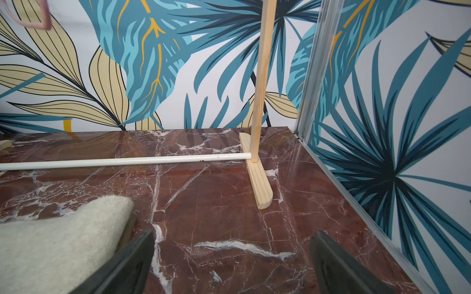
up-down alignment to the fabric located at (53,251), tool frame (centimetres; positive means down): 9
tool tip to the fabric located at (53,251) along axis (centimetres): 5
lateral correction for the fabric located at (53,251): left
